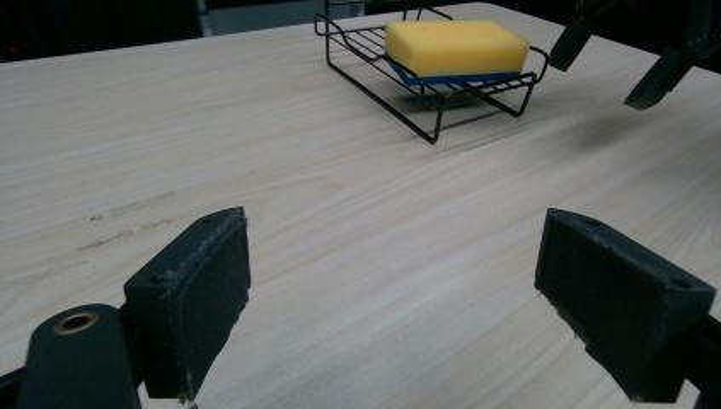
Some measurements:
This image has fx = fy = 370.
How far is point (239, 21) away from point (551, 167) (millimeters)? Approx. 1549 millimeters
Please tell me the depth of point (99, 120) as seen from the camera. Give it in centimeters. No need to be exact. Approx. 32 centimeters
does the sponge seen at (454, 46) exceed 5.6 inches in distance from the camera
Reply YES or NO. YES
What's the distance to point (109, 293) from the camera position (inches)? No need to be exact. Approx. 8 inches
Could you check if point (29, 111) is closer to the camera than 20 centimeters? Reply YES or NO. NO
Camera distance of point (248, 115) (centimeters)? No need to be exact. Approx. 34 centimeters
